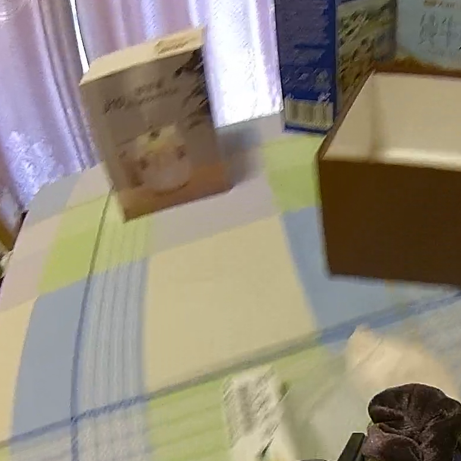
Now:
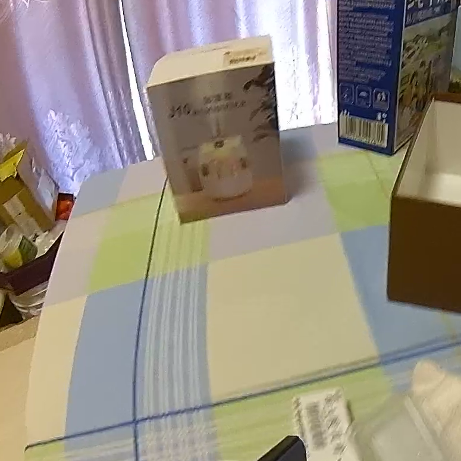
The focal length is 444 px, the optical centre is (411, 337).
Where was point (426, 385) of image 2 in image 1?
[360, 355]
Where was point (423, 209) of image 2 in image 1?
[355, 169]
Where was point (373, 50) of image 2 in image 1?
[310, 30]
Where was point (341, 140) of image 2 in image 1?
[287, 126]
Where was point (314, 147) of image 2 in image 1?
[260, 135]
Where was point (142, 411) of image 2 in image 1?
[81, 408]
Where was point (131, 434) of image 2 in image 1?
[70, 432]
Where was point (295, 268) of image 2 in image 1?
[235, 252]
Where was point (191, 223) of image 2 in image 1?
[135, 219]
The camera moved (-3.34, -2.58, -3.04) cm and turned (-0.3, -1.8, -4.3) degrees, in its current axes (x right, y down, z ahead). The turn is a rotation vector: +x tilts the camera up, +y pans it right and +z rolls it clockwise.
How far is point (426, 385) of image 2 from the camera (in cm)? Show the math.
In image 1: (360, 355)
Lens distortion: small
Corrected for the turn = (360, 355) rotated by (0.3, 1.8, 4.3) degrees = (373, 349)
Disparity in x = 373 - 426 = -53 px
Pixels from centre = 373 - 411 = -38 px
Depth = (focal length · move right - pixels from centre · move ahead) / disparity = (444 · (-3.34) - (-38) · (-3.04)) / (-53) = (-1482.96 - 115.52) / (-53) = -1598.48 / (-53) = 30.2 cm
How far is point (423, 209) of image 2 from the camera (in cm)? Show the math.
In image 1: (355, 169)
Lens distortion: too large to triangulate
Estimated depth ≈ 32.2 cm
